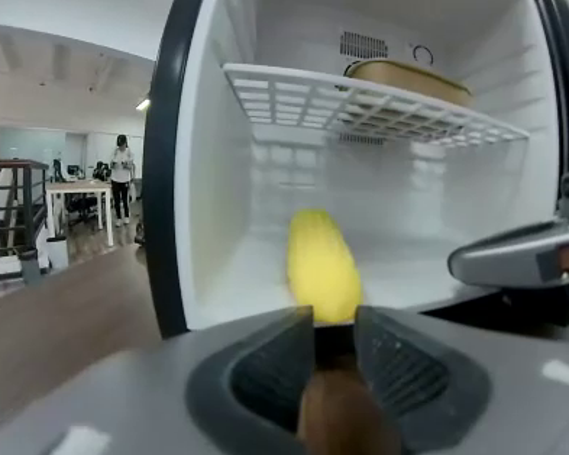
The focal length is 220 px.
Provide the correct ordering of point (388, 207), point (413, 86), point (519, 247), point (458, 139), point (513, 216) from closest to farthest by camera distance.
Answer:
1. point (519, 247)
2. point (413, 86)
3. point (513, 216)
4. point (458, 139)
5. point (388, 207)

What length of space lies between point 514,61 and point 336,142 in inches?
12.31

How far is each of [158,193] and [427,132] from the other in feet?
1.029

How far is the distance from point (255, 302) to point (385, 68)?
245mm

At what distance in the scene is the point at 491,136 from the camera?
0.658ft

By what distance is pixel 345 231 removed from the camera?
349 millimetres

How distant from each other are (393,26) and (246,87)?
343 millimetres

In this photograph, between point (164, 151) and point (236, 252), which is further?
point (236, 252)

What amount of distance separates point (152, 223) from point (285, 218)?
230 mm

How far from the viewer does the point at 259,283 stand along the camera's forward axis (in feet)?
0.618

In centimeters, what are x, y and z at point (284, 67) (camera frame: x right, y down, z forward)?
(-0.9, -24.8, 29.1)

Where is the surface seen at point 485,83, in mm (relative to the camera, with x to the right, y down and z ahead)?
(315, -230, 211)

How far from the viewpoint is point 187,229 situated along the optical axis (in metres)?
0.130

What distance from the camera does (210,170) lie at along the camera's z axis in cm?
15.6

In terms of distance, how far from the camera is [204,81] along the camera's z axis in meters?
0.121

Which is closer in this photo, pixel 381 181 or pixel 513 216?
pixel 513 216

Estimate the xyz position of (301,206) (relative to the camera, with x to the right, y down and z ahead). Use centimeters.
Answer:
(2.7, -3.3, 33.9)

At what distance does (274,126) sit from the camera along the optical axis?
0.314 metres

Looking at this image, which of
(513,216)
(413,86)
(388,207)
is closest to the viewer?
(413,86)

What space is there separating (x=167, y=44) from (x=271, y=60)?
0.240m

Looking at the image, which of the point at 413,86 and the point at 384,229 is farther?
the point at 384,229

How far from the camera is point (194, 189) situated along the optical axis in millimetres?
133

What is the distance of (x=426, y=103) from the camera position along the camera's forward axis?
5.94 inches
